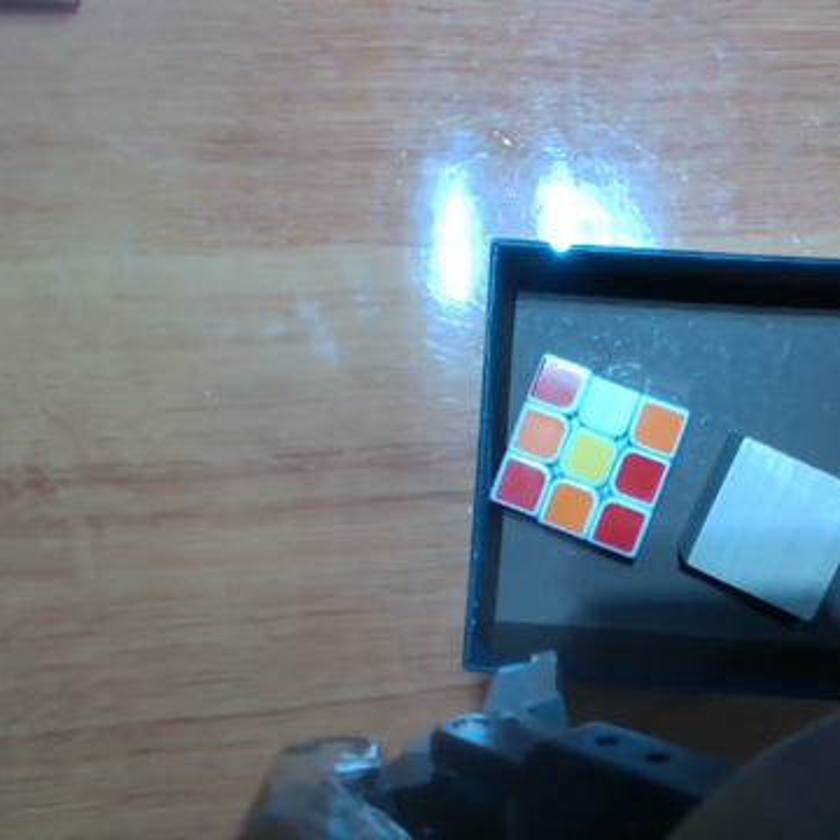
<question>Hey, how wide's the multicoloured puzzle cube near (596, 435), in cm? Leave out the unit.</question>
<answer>5.4</answer>
